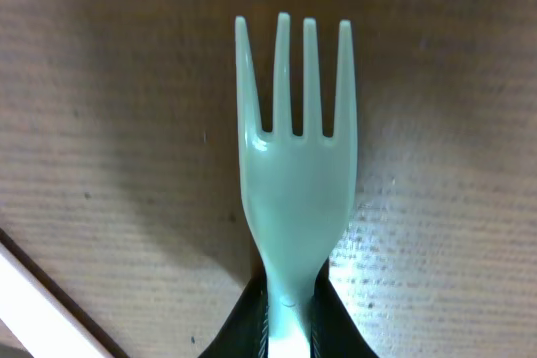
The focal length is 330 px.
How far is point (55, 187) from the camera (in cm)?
7.8
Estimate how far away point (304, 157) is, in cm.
6.9
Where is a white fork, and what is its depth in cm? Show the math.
Position in the image: (298, 169)
Opposite edges: (241, 187), (354, 184)
Size in pixels = sqrt((354 - 241)^2 + (187 - 184)^2) = 113 px
Actual size: about 2.6 cm
Distance from the camera = focal length * actual size / size in pixels = 330 * 2.6 / 113 = 7.6 cm
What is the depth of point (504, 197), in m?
0.08
